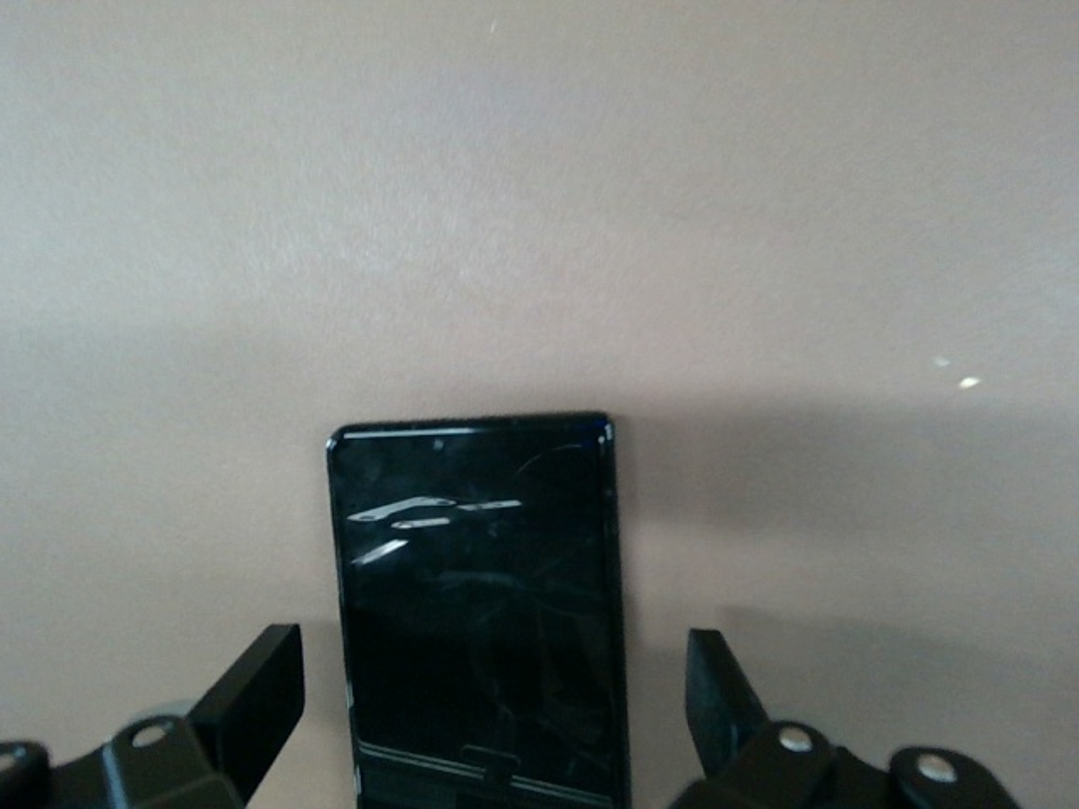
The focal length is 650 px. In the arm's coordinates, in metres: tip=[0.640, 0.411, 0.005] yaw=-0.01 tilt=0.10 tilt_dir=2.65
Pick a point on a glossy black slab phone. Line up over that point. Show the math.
Glossy black slab phone: pixel (477, 526)
Spot straight below the gripper: (500, 644)
Gap right in the image ≈ -0.005 m
Gap up in the image ≈ 0.030 m
Image right, in the arm's axes = (cos(yaw), sin(yaw)) = (cos(-0.01), sin(-0.01)) = (1.000, -0.010)
Image up, in the arm's axes = (-sin(yaw), cos(yaw)) = (0.010, 1.000)
Move = gap right * image right + gap up * image up = -0.005 * (1.000, -0.010) + 0.030 * (0.010, 1.000) = (-0.005, 0.030) m
New position = tip + move = (0.640, 0.411) + (-0.005, 0.030) = (0.635, 0.441) m
Distance to move = sqrt((-0.005)^2 + 0.030^2) = 0.030 m
Lined up before moving (within 0.02 m)? 0.030 >= 0.02, so no
